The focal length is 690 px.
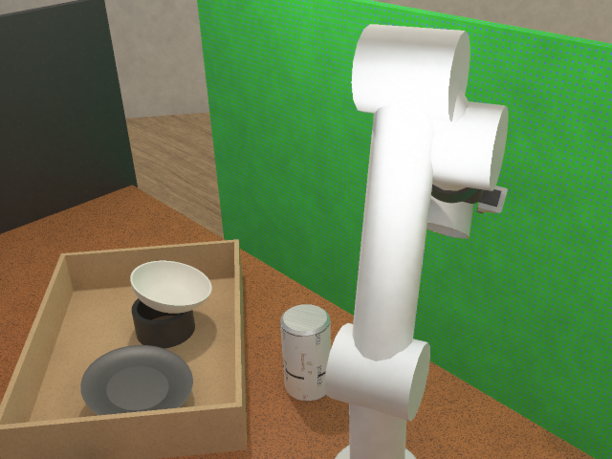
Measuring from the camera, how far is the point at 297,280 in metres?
1.647

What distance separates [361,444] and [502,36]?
24.18 inches

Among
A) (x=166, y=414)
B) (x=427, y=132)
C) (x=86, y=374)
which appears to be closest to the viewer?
(x=427, y=132)

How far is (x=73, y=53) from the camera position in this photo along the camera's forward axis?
136.0 cm

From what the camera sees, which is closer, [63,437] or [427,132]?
[427,132]

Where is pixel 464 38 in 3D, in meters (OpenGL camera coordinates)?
(0.140, 0.169, -0.612)

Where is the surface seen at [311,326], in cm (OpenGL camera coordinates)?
(0.7, -12.6, -89.8)

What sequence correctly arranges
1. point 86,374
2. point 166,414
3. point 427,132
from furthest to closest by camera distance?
1. point 86,374
2. point 166,414
3. point 427,132

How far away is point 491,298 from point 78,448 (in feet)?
2.347

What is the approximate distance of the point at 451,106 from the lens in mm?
615

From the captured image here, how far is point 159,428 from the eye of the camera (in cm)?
84.9

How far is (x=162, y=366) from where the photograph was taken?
3.207ft

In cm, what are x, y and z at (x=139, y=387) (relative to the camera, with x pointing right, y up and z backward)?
(-22.7, -21.6, -94.3)

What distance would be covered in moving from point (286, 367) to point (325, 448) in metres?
0.120

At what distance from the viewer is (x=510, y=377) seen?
124.4 cm

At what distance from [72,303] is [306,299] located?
1.297 feet

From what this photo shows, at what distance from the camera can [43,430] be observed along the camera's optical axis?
0.833 meters

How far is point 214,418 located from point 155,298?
0.888 ft

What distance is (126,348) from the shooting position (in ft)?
3.248

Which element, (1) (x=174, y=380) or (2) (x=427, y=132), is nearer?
(2) (x=427, y=132)

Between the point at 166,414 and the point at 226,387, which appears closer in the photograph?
the point at 166,414

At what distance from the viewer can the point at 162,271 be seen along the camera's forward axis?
110.0 cm

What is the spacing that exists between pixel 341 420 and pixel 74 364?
412 mm
